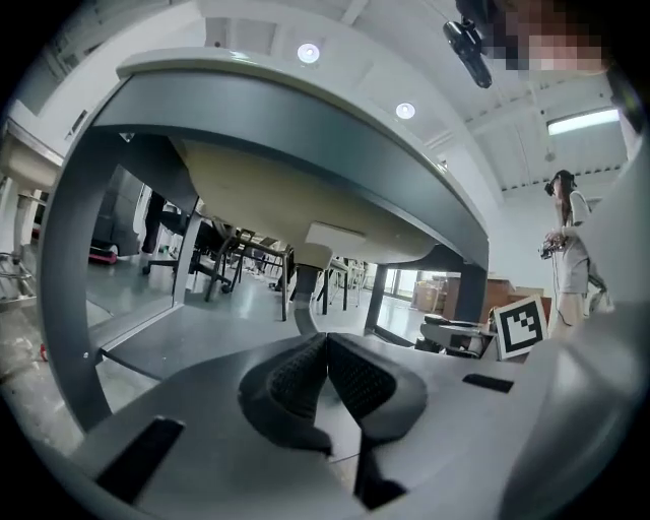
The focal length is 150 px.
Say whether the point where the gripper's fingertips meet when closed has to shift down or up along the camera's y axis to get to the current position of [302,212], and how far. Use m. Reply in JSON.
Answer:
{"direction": "up", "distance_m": 0.114}

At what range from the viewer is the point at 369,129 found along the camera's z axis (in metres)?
0.119

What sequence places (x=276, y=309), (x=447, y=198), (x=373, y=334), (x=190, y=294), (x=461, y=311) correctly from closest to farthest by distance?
1. (x=447, y=198)
2. (x=461, y=311)
3. (x=373, y=334)
4. (x=190, y=294)
5. (x=276, y=309)

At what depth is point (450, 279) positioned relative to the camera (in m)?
0.845

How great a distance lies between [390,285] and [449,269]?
4.874 meters

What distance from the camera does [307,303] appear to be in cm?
28.2

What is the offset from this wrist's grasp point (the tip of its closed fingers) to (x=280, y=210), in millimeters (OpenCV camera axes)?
(-67, -119, 86)

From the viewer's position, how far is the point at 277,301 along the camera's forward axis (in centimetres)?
124.9

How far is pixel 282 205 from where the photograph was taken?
0.185 meters

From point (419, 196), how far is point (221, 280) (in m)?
1.256

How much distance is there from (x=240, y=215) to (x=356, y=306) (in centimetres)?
178.9

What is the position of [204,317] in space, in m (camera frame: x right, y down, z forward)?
(-0.292, 0.142, 0.305)

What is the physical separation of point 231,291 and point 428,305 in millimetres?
3198

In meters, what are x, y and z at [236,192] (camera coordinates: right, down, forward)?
(-0.113, -0.085, 0.171)

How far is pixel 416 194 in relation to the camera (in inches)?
5.90

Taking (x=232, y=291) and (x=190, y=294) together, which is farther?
(x=232, y=291)

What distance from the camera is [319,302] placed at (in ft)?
5.202

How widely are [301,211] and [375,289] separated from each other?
1.606 ft

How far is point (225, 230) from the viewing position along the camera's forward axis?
91.1 centimetres

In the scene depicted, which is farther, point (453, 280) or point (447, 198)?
point (453, 280)

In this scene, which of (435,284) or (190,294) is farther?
(435,284)

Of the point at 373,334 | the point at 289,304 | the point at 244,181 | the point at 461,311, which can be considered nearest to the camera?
the point at 244,181

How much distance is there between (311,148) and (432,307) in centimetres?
338.4

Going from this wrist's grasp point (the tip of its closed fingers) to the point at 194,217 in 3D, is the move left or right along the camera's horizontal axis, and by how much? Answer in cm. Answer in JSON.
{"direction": "left", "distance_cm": 35.2}

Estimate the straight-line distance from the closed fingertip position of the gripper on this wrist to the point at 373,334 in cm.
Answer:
48.6

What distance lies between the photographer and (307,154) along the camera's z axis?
0.343ft

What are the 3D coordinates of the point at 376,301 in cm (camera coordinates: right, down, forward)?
(20.0, 16.3, 56.9)
